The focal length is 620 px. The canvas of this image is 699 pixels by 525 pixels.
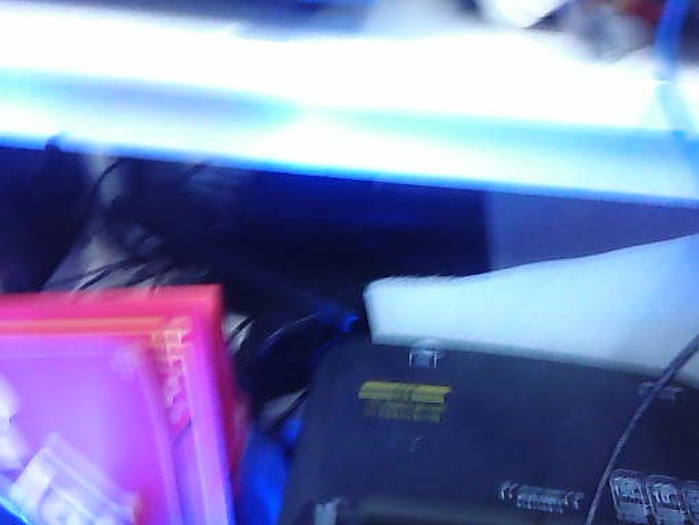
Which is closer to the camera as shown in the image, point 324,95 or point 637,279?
point 324,95

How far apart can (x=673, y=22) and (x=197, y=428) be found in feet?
1.458

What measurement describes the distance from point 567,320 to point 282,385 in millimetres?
311

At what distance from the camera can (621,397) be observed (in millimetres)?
484

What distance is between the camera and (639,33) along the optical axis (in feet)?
1.355

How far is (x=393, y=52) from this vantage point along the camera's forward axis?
40.4 cm

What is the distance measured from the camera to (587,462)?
1.424 ft

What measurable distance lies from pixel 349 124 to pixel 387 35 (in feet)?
0.213

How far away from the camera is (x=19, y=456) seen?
1.698 ft

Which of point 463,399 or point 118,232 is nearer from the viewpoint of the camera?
point 463,399

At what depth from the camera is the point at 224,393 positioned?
0.507 m

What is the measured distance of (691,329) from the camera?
50.9cm

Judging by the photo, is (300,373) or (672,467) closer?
(672,467)

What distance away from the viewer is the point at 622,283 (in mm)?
507

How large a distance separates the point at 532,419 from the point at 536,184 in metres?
0.175

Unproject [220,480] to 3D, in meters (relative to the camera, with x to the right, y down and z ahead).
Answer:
(-0.102, 0.173, 0.506)

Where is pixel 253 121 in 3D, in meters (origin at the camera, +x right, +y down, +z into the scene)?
(-0.067, -0.099, 0.441)

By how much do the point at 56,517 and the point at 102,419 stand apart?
11.2 centimetres

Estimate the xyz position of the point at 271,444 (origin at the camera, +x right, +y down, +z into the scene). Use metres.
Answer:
(-0.076, 0.177, 0.613)

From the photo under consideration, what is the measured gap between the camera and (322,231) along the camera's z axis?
769 millimetres

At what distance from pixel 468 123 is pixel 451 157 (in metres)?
0.030

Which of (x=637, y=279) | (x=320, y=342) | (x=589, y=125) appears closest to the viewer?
(x=589, y=125)

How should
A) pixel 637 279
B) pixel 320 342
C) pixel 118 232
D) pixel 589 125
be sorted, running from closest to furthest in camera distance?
pixel 589 125 → pixel 637 279 → pixel 320 342 → pixel 118 232
